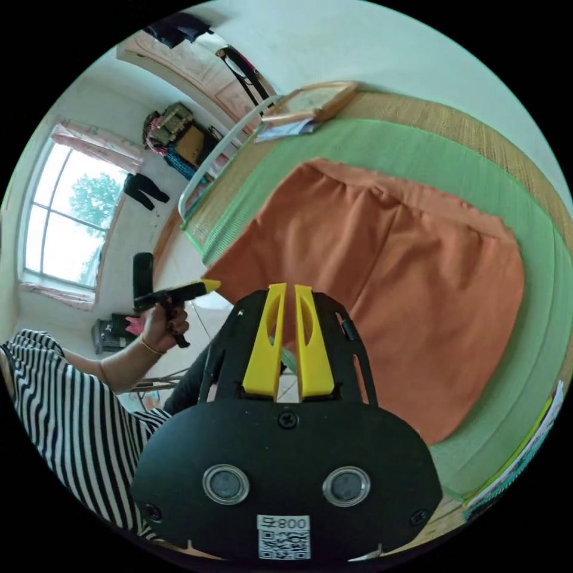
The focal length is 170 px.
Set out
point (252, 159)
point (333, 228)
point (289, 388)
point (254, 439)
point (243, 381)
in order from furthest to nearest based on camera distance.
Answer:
point (289, 388) > point (252, 159) > point (333, 228) > point (243, 381) > point (254, 439)

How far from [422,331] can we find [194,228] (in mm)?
874

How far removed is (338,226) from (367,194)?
0.314 feet

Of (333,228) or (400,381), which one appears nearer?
(400,381)

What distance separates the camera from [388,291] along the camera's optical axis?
0.247 metres

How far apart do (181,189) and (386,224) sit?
3.113 metres

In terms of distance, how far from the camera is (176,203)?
220.7 centimetres

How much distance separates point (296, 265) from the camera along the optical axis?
12.95 inches

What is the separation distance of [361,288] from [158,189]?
10.266 feet

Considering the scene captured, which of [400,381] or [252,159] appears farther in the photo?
[252,159]

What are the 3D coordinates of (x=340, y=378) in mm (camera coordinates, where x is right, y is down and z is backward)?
(22, 37, -63)

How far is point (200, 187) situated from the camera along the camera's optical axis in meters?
2.005

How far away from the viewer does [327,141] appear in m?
0.411

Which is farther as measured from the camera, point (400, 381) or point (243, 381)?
point (400, 381)

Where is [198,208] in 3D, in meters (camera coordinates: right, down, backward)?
(-0.452, -0.416, -0.710)

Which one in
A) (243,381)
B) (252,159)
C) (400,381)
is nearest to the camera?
(243,381)

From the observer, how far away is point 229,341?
0.251ft

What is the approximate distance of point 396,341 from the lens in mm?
225

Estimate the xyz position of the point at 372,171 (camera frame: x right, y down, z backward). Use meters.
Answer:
(0.187, -0.266, -0.290)

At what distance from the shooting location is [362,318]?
25.3 centimetres

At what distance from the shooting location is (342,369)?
0.066 meters

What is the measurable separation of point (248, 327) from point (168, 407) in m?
0.538
